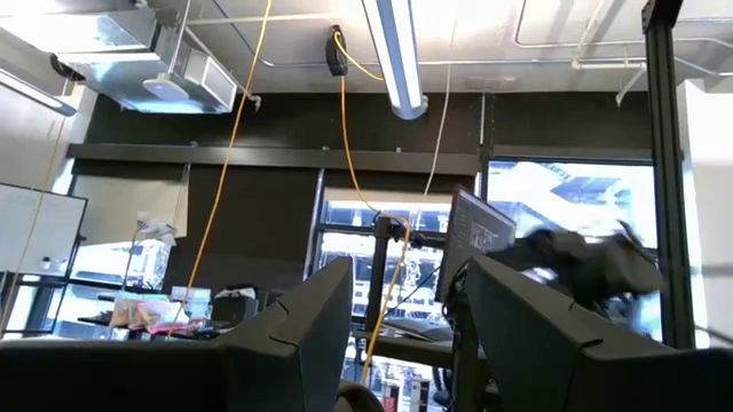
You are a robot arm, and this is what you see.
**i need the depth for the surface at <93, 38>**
about 2.93 metres

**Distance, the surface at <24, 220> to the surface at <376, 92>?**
about 3.47 metres

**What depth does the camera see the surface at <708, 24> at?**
about 2.50 metres

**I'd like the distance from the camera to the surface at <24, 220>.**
about 3.36 metres

